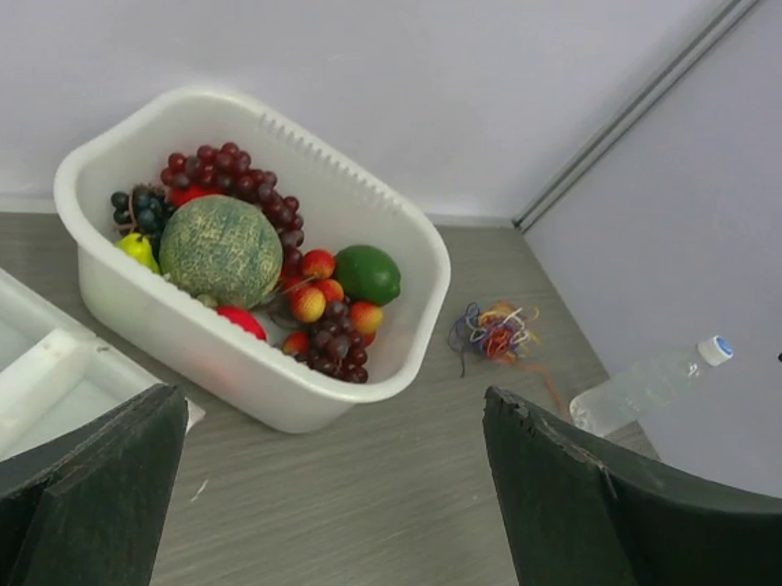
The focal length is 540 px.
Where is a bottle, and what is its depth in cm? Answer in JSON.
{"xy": [642, 389], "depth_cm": 67.1}
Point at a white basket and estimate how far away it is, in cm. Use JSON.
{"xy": [348, 208], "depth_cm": 61.7}
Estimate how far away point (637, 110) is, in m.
0.822
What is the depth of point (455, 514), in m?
0.584
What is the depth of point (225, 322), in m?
0.411
